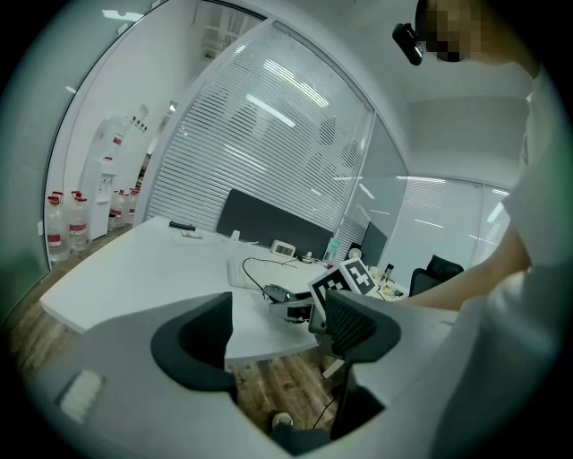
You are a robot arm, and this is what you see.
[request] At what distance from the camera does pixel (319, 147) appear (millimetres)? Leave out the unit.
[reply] 853
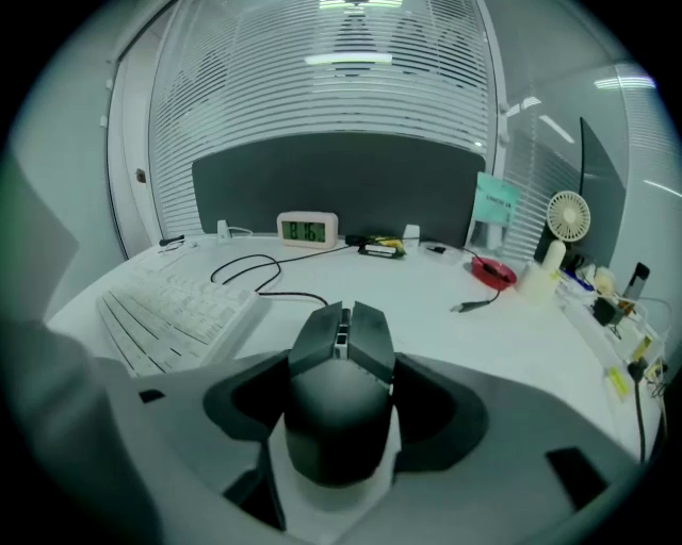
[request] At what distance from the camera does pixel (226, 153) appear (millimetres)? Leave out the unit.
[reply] 312
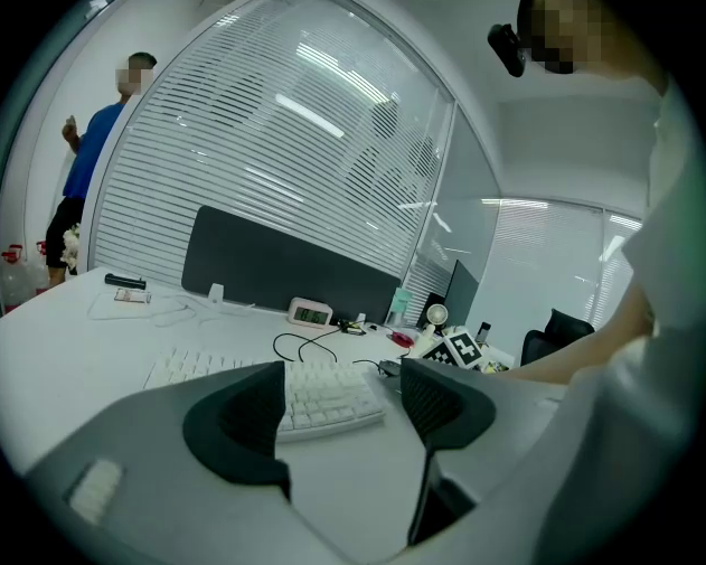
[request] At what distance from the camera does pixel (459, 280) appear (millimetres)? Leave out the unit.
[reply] 902
